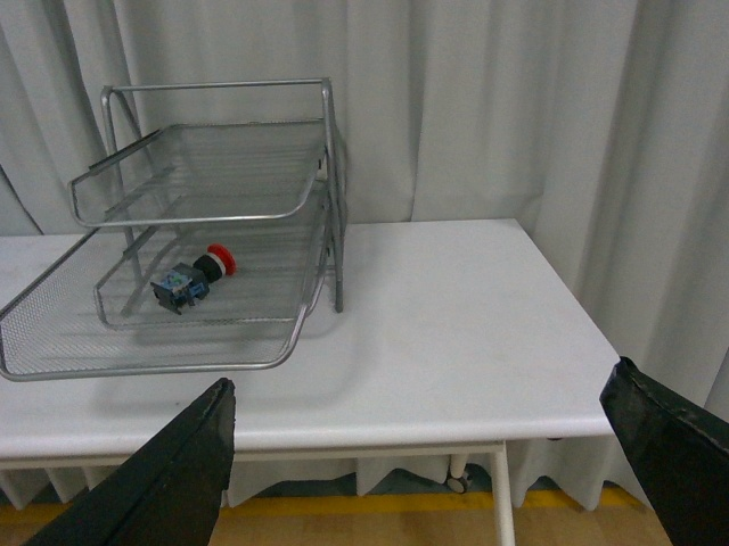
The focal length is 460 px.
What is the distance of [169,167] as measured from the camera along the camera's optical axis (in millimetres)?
678

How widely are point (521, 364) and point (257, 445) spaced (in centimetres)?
28.8

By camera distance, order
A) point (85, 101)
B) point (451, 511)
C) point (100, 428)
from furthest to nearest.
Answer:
point (451, 511)
point (85, 101)
point (100, 428)

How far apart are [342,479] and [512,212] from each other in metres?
0.856

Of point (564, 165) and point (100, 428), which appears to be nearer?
point (100, 428)

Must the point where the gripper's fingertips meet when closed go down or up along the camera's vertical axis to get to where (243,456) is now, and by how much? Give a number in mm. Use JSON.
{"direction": "down", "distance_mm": 149}

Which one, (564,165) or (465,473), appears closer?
(564,165)

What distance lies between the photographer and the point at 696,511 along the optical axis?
0.250 ft

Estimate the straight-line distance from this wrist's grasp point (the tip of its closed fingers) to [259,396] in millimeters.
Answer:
394

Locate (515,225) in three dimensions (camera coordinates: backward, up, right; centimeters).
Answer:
(-79.9, 9.3, 26.5)

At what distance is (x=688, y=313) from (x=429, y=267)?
51.7 cm

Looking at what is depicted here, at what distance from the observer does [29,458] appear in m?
0.428

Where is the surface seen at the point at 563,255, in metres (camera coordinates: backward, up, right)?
(-0.769, 0.039, 0.337)

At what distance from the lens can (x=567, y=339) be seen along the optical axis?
0.533 meters

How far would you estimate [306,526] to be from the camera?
112.3 cm

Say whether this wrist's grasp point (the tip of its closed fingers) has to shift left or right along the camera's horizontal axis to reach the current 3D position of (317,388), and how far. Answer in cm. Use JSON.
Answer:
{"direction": "left", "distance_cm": 5.8}

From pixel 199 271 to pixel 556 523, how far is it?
1.097 metres

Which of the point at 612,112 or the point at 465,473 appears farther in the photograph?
the point at 465,473

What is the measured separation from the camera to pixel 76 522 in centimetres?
6.2

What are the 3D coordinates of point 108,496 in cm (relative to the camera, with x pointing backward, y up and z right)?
(-6.7, -3.2, -3.8)

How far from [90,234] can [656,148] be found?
2.582 ft

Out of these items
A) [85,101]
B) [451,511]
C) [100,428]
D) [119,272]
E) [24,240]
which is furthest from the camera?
[451,511]

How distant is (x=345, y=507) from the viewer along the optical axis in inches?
45.84

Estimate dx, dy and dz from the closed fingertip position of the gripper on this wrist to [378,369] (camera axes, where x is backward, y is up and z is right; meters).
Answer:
(-0.395, -0.077, 0.007)

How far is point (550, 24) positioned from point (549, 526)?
42.83 inches

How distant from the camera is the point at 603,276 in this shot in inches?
32.67

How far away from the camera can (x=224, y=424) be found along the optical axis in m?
0.092
